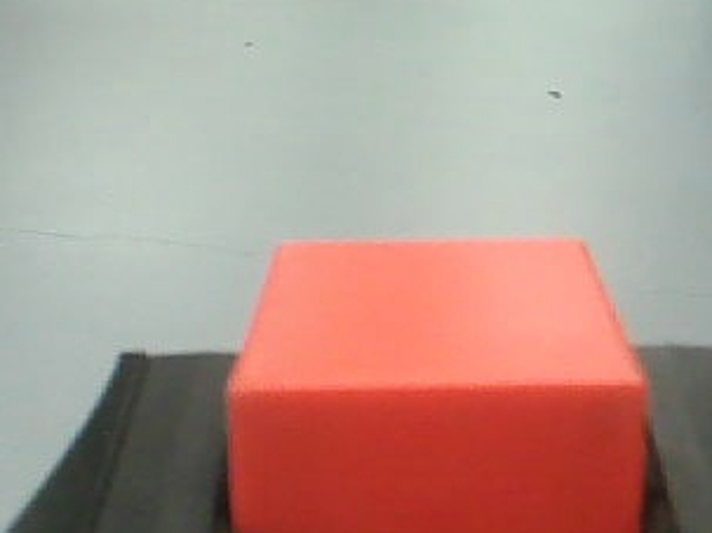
> What depth would a depth sensor at the camera report for pixel (663,433)?
0.10 m
> I want to know how far the matte bright-red cube at (435,388) is from the camera.
0.09 m
> What depth does the camera see pixel (438,38) at?
2.72 m
> Give me the range from the camera to pixel (590,231).
2.00 m
> Compare pixel (3,480) with pixel (226,304): which one is closer to the camera?
pixel (3,480)
> Give me the direct distance from the matte bright-red cube at (435,388) to pixel (555,198).
2.03 m
> how far away is pixel (555,198) from the camera in this shot
2.09 m
> How far does pixel (85,266) lie from the point of view of this shot?
1.88 m
